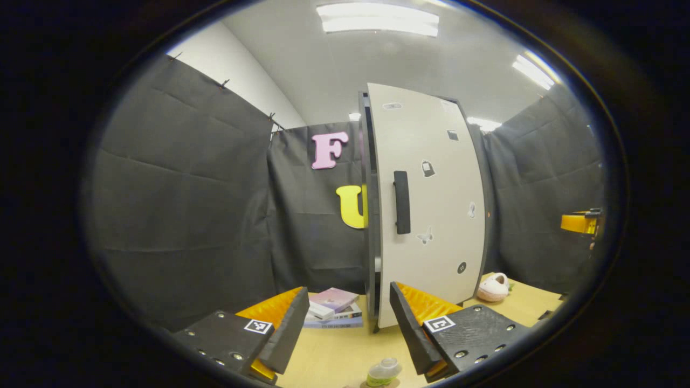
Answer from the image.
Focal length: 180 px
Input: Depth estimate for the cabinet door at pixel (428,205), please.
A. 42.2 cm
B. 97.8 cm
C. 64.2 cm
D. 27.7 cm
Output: A
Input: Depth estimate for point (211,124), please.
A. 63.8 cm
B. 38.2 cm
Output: A
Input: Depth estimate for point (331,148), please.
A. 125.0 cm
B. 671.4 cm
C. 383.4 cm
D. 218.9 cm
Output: A
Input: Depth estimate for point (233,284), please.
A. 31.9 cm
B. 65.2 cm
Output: B
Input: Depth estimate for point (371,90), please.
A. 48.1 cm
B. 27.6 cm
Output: A
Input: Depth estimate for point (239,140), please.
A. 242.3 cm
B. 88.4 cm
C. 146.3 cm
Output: B
